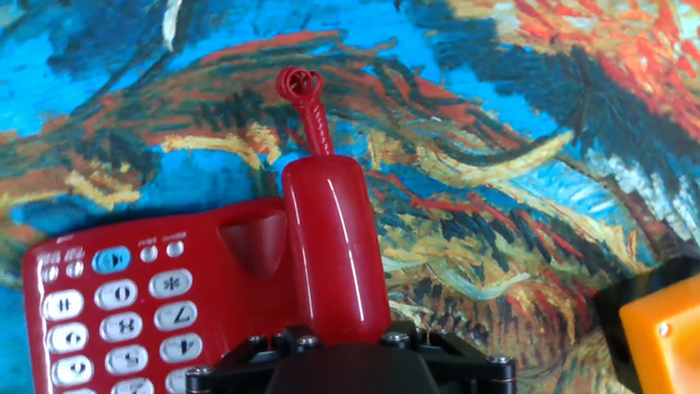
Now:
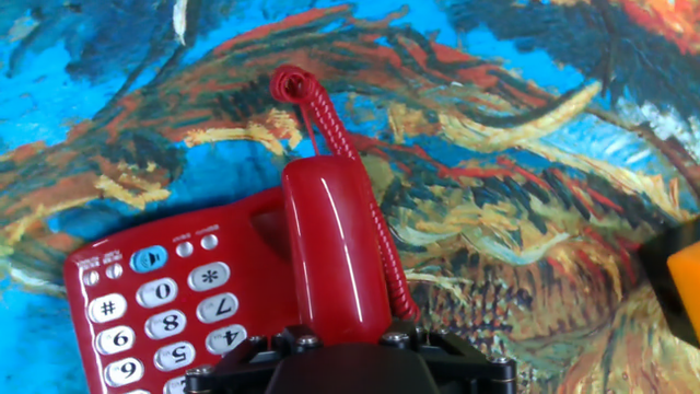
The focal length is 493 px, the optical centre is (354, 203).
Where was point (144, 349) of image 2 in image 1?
[97, 350]
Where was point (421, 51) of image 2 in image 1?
[405, 84]
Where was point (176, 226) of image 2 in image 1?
[144, 229]
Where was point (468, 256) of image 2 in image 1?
[431, 287]
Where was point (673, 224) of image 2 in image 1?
[628, 275]
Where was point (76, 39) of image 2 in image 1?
[61, 33]
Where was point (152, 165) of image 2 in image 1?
[126, 166]
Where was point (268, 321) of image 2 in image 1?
[226, 333]
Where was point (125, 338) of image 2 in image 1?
[78, 338]
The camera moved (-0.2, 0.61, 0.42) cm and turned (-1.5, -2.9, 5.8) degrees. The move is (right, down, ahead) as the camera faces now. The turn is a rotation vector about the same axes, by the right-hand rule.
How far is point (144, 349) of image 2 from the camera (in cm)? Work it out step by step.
Match in image 1: (97, 350)
Lens distortion: small
Without the rotation = (97, 350) rotated by (1.5, 2.9, -5.8) degrees = (145, 356)
Shift in y = 356 − 349 = 7 px, too small to triangulate
Depth ≈ 28.5 cm
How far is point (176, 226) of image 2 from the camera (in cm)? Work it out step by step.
Match in image 1: (144, 229)
Lens distortion: small
Without the rotation = (144, 229) rotated by (1.5, 2.9, -5.8) degrees = (176, 235)
Shift in y = 235 − 226 = 9 px, too small to triangulate
Depth ≈ 29.4 cm
